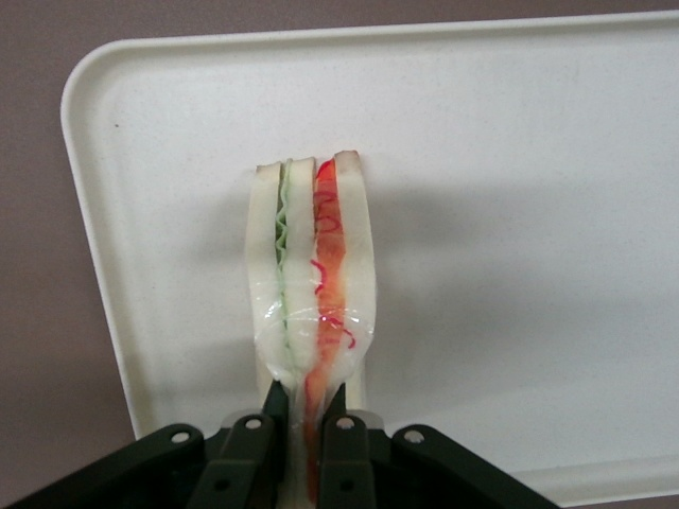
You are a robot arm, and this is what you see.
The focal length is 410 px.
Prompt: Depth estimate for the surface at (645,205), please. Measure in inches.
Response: 8.4 inches.

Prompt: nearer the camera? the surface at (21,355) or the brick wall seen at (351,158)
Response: I can't answer that: there isn't a brick wall in the photo.

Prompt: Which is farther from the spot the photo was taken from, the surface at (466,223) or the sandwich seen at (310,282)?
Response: The surface at (466,223).

